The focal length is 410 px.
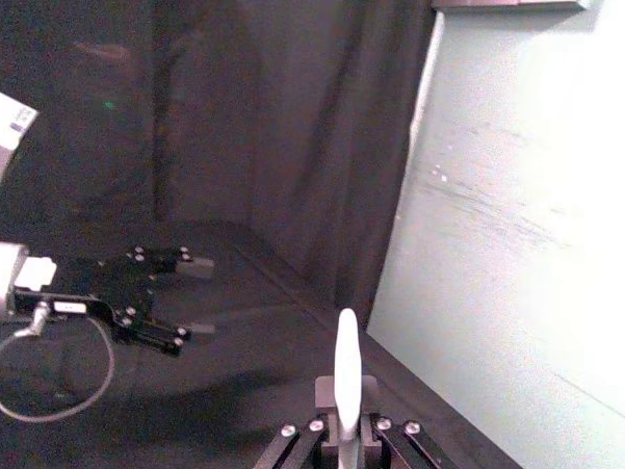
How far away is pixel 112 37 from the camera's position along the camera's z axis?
644mm

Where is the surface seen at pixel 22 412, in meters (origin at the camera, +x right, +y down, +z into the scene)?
(-0.250, 0.153, 0.352)

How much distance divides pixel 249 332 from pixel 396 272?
0.47m

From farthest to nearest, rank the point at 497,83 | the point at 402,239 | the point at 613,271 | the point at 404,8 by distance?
1. the point at 402,239
2. the point at 404,8
3. the point at 497,83
4. the point at 613,271

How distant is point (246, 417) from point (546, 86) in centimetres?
63.7

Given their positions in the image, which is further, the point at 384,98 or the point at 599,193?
the point at 384,98

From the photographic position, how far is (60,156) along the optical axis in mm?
691

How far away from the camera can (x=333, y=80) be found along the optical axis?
785mm

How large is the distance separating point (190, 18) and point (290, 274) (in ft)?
1.49

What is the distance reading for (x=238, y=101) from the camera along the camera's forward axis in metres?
0.76

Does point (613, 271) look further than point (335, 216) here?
No

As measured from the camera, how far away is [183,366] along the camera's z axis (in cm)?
44.2

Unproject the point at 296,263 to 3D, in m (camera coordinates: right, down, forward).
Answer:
(-0.035, 0.066, 0.924)

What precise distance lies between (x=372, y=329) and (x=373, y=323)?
1.4cm

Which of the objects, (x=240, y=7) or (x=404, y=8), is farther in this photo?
(x=404, y=8)

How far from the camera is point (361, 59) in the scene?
30.60 inches

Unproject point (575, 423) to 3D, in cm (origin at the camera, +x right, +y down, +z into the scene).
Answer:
(41.0, 29.5, 62.6)

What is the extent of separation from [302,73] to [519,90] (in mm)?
381

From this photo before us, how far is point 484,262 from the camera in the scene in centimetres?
73.5

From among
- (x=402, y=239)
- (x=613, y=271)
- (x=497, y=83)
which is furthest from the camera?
(x=402, y=239)

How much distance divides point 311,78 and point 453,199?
35.5 cm

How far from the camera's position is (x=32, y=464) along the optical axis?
31.5 cm

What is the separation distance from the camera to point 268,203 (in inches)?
34.09
